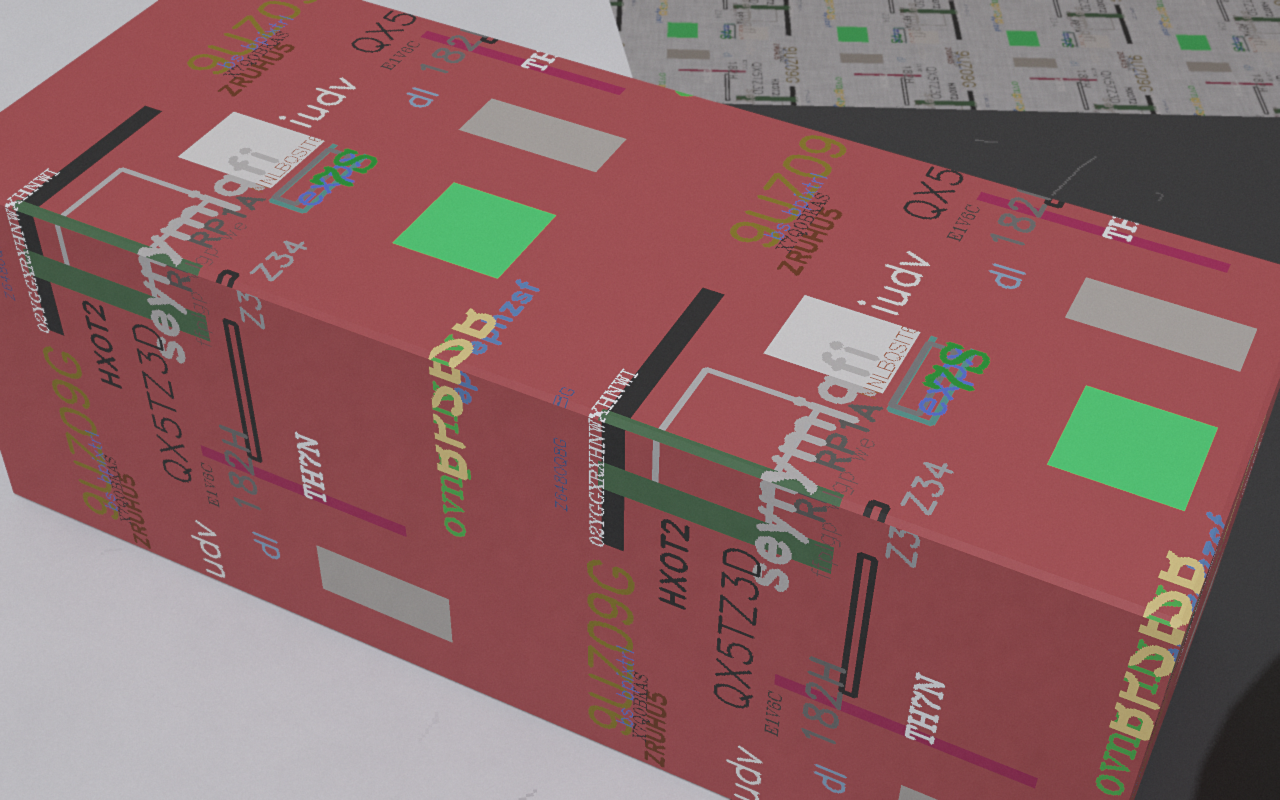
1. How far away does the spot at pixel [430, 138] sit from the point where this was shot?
The distance from the camera to the spot at pixel [430, 138] is 10.9 inches.
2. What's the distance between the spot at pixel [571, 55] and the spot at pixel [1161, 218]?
The 3D distance between the spot at pixel [571, 55] and the spot at pixel [1161, 218] comes to 5.5 inches.
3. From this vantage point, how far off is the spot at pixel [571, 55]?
The estimated depth of the spot at pixel [571, 55] from the camera is 16.7 inches.
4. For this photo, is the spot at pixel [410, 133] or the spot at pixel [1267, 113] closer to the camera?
Of the spot at pixel [410, 133] and the spot at pixel [1267, 113], the one in front from the camera's view is the spot at pixel [410, 133].
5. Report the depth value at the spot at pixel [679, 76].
The z-distance from the camera to the spot at pixel [679, 76] is 79.9 inches.
